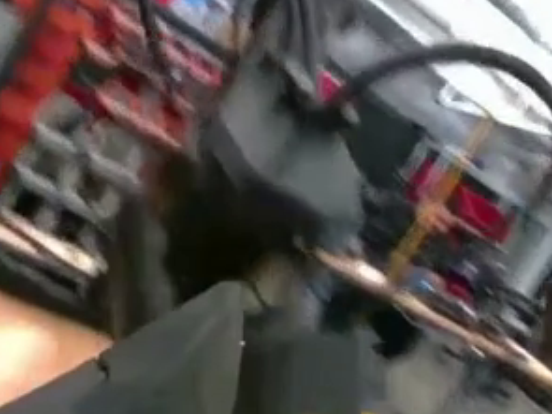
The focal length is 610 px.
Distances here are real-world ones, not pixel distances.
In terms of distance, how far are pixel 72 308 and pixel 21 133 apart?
1997 millimetres

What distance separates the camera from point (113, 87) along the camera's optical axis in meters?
2.370

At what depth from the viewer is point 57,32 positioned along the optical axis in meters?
2.367

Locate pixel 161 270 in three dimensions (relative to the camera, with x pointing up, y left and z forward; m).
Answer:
(-0.027, 0.047, 0.260)

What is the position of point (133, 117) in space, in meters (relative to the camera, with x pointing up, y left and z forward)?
(0.344, 0.538, 2.370)

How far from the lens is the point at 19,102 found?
7.899ft

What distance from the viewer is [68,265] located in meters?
0.671

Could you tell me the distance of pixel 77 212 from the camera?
2.367 metres

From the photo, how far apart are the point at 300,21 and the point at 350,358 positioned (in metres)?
0.254

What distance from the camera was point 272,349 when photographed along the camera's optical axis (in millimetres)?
203

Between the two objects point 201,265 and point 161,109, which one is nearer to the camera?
point 201,265

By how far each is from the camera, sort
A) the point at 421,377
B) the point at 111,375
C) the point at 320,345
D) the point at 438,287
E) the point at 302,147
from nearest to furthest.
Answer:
the point at 111,375
the point at 320,345
the point at 302,147
the point at 438,287
the point at 421,377

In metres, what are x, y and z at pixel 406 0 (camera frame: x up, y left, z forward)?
(1.519, -0.974, 4.354)

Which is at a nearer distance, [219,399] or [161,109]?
[219,399]

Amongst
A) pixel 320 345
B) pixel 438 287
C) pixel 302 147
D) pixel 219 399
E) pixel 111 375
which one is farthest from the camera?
pixel 438 287

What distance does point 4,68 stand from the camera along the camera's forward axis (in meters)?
2.411

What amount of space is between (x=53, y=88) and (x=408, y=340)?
81.42 inches

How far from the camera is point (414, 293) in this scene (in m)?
2.711

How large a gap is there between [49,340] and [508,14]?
4371mm

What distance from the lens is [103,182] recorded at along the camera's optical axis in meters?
2.383

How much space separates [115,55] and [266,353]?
2308 mm

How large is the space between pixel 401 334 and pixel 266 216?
3003mm

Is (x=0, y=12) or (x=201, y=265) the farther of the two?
(x=0, y=12)
